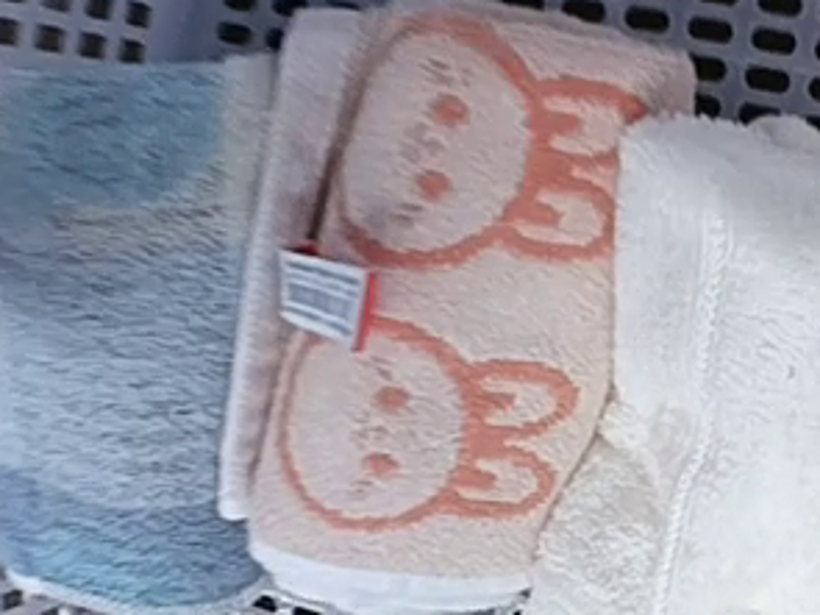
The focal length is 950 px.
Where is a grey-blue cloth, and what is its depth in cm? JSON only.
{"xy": [118, 182], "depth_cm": 18.3}
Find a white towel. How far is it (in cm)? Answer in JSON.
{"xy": [790, 260], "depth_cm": 15.5}
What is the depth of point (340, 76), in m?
0.195
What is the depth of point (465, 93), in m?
0.179
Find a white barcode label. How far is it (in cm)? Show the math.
Position in the image: (326, 293)
Edge pixels: (312, 333), (330, 262)
Apparent size = sqrt((330 - 312)^2 + (333 - 262)^2) = 73 px
True size: about 1.5 cm
Depth = focal length * true size / apparent size = 950 * 1.5 / 73 = 19.5 cm
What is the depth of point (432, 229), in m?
0.184
